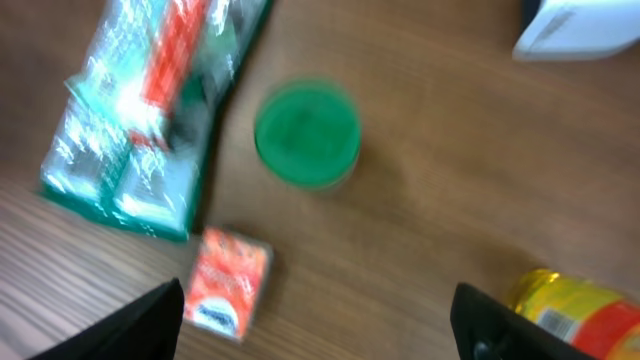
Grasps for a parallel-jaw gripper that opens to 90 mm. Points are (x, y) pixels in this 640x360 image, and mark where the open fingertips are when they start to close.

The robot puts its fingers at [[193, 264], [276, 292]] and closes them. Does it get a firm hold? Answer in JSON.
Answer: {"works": true}

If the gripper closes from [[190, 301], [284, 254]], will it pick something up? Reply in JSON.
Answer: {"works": true}

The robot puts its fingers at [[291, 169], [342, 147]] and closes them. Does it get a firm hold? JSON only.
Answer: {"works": false, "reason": "too_narrow"}

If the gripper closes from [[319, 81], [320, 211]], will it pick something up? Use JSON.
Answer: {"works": true}

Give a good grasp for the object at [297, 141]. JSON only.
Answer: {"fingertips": [[258, 174], [366, 115]]}

